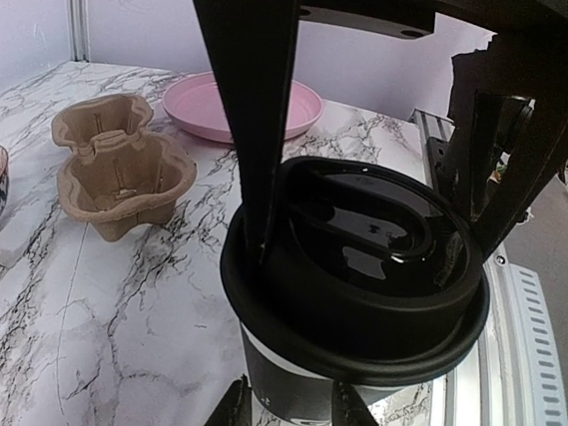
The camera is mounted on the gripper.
Camera-to-pixel column 428, row 0 range? No need to be exact.
Somewhere near 7cm.
Give the 3D distance separating pixel column 52, row 197 and pixel column 428, row 0. No need to be exact.
32cm or so.
Estimate the distance that separates pixel column 257, row 210 and pixel column 29, row 44. No need to be exact.
Best guess: 73cm.
Compute the depth of pixel column 29, row 44 in camera coordinates. No need to be exact.
Looks like 48cm.
please estimate depth for pixel column 257, row 210
No need to be exact.
About 8cm.
Tell me the distance from the viewpoint to pixel column 354, row 278. No need to be exact.
About 9cm from the camera.
Could you estimate how far pixel column 521, row 415 is from the camera? No need to be exact.
Somewhere near 16cm.
What distance separates pixel column 52, row 197 from the camera? No need to be exact.
Roughly 26cm from the viewpoint.
